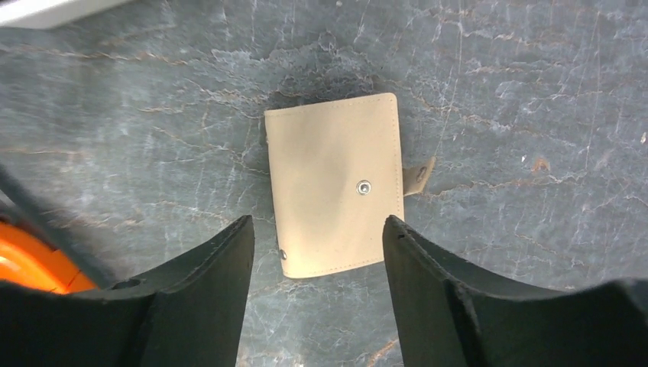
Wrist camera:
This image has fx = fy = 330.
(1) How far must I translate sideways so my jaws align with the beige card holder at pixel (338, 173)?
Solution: right: 1 cm
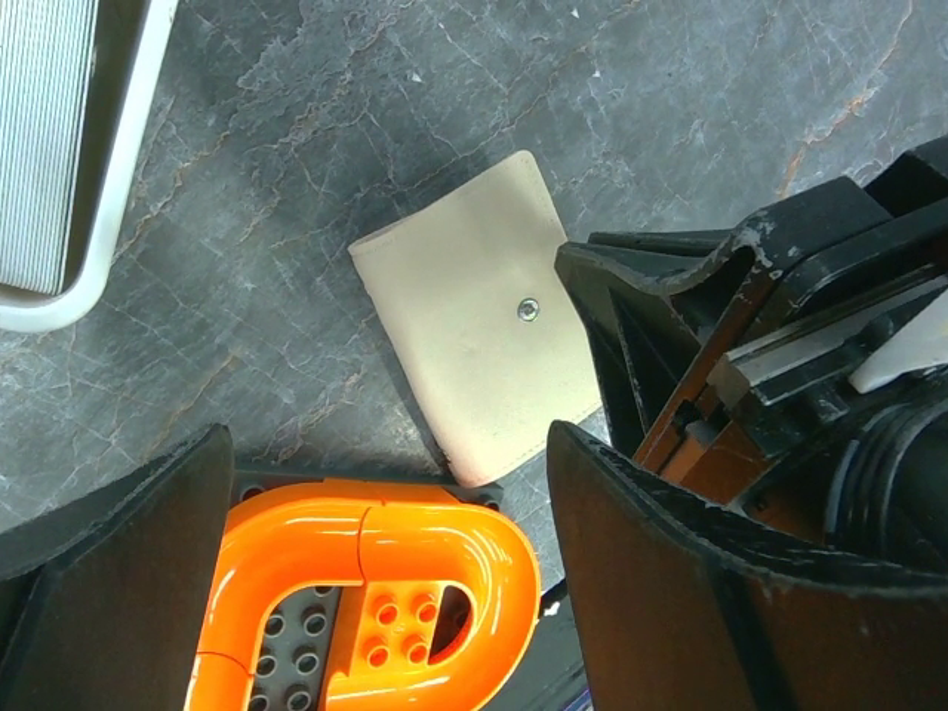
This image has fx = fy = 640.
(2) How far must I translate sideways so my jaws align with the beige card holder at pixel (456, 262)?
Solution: right: 2 cm
